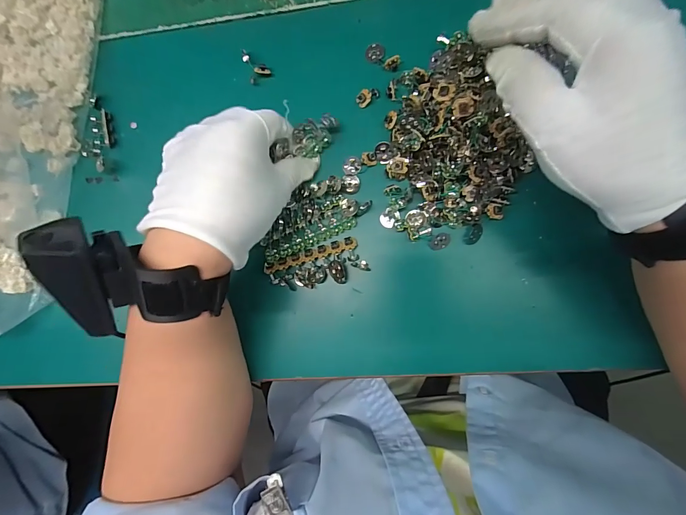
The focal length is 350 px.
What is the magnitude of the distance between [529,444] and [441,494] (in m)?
0.09

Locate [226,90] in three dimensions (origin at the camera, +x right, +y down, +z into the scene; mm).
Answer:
(-102, -145, 307)

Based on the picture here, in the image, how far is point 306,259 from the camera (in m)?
0.28

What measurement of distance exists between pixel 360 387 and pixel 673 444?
341mm

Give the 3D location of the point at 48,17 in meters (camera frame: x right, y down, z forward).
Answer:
(-0.261, -0.213, 0.313)

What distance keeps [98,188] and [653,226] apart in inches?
15.62

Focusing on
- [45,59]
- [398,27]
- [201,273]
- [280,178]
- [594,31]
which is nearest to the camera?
[594,31]

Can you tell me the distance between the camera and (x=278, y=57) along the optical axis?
0.30m

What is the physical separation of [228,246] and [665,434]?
1.594 ft

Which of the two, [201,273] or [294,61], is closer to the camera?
[201,273]

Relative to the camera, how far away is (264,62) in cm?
29.9

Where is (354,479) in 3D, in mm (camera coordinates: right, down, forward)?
(7, 136, 216)

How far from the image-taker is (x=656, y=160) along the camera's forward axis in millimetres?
155

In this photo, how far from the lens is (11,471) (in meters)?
0.44

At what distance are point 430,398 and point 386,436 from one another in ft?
0.32

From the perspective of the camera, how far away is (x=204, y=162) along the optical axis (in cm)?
20.9

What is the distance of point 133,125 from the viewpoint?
0.31 meters

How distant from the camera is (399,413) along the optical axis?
0.28 m

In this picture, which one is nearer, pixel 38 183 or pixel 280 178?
pixel 280 178

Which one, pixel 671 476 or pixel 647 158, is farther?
pixel 671 476

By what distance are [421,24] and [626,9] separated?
0.525ft

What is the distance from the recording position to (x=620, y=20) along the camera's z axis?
149mm

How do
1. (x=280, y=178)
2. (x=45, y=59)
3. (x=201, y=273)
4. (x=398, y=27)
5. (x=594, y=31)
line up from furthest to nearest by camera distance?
(x=45, y=59) > (x=398, y=27) > (x=280, y=178) > (x=201, y=273) > (x=594, y=31)
